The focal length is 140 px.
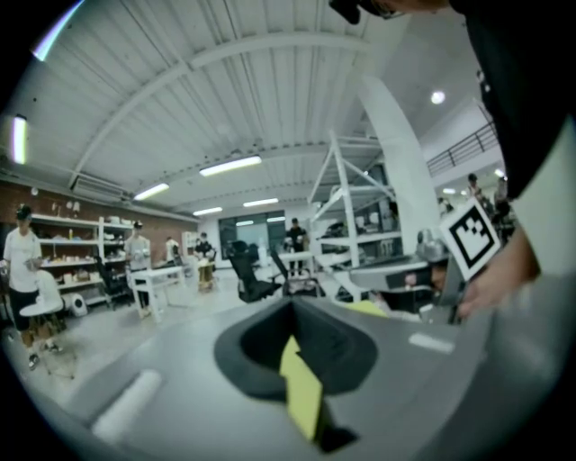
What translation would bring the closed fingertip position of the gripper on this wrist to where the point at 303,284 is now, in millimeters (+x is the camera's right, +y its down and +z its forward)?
(163, 597, 1460)

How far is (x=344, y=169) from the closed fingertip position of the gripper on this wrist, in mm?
1134

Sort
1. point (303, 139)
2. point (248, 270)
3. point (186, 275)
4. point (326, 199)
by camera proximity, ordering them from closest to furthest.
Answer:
1. point (248, 270)
2. point (303, 139)
3. point (326, 199)
4. point (186, 275)

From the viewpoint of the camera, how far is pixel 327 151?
2415 millimetres

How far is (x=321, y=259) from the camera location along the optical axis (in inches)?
95.80

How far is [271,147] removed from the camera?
7.851 ft

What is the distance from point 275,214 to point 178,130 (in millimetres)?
3903

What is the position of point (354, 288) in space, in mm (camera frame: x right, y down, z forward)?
(554, 493, 1052)

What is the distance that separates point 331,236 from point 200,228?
495.5 cm

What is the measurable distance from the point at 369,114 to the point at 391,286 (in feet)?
5.26

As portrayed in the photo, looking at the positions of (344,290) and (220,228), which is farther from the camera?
(220,228)

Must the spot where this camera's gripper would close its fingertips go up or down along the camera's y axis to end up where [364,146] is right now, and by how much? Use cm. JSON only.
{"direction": "up", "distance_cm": 85.4}

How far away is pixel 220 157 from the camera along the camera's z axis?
2401 mm

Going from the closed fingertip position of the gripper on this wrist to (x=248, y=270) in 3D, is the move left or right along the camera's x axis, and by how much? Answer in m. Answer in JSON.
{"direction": "left", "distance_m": 0.506}

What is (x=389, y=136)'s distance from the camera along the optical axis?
844 millimetres

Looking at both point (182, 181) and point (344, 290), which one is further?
point (182, 181)

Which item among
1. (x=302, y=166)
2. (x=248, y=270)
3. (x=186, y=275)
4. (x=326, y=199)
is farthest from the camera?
(x=186, y=275)

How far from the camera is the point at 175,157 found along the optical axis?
197.8cm

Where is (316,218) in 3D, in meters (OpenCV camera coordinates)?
(0.461, -0.223, 2.304)

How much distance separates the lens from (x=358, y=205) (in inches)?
68.67

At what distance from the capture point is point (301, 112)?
63.64 inches

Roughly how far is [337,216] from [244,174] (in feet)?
8.37

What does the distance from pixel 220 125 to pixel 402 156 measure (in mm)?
1997

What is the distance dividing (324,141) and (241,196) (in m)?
3.18

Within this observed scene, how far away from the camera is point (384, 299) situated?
0.18 meters

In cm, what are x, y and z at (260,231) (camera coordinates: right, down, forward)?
(-106.3, 2.2, 489.1)

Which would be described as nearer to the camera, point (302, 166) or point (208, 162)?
point (208, 162)
